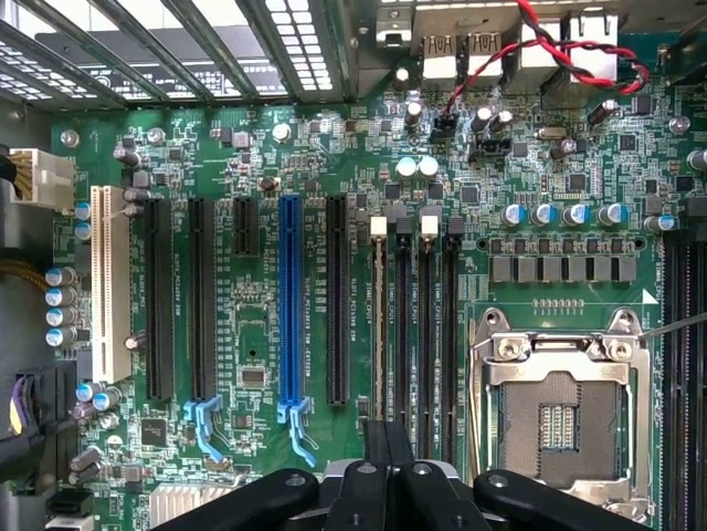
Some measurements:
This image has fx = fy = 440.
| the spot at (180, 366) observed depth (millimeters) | 201 |
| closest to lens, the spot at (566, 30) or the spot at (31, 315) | spot at (566, 30) |
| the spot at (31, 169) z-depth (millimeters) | 179 |
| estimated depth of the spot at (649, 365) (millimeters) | 185 |
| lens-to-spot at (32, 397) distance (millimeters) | 180 |
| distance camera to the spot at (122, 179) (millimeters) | 202 |
